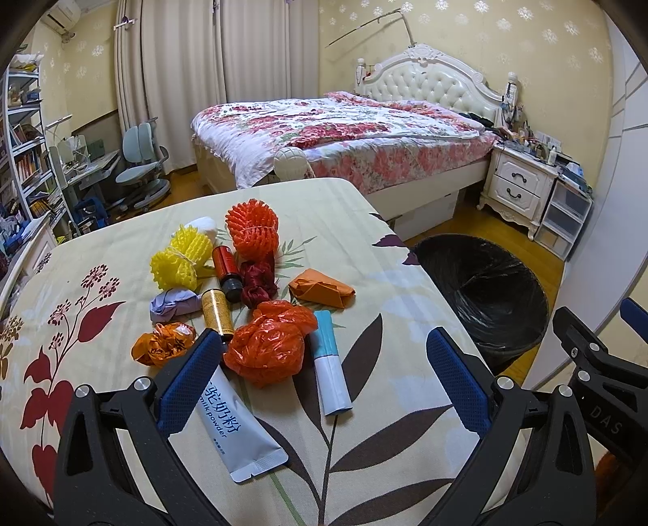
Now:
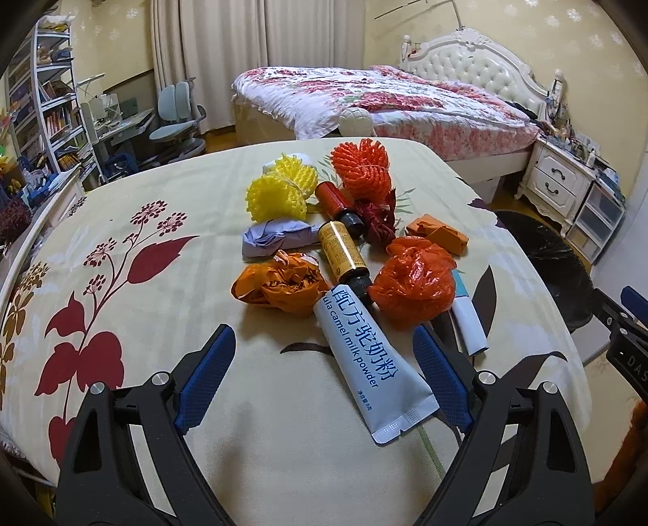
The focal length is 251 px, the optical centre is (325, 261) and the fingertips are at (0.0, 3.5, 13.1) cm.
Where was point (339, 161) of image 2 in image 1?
[230, 224]
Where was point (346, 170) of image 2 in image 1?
[234, 234]
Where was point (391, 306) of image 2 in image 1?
[238, 371]
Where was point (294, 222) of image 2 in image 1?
[184, 291]
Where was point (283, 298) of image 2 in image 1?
[160, 362]
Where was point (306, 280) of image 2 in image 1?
[175, 348]
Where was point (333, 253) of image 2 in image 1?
[208, 321]
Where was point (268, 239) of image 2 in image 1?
[162, 309]
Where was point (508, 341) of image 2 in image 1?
[387, 396]
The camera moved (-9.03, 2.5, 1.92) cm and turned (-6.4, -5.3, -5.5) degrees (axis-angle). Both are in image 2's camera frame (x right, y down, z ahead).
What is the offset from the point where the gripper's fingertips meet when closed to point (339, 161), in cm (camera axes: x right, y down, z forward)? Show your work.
Match in image 1: (230, 224)
Lens distortion: too large to triangulate
Depth by eye: about 24.6 cm
Right of the camera: about 1.5 cm
Down from the camera: about -10.4 cm
Offset = (right, down, depth) - fingertips = (1.5, -10.4, 24.6) - (0.0, 3.5, 13.1) = (1.5, -13.9, 11.5) cm
Would closing now pinch that exact spot? no
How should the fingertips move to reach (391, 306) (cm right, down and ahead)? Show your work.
Match in image 1: (238, 371)
Lens distortion: too large to triangulate
Depth by eye: about 14.5 cm
Right of the camera: about 4.0 cm
Down from the camera: about 2.7 cm
Offset = (right, down, depth) - fingertips = (4.0, 2.7, 14.5) - (0.0, 3.5, 13.1) = (4.0, -0.8, 1.4) cm
Would closing now pinch that exact spot? no
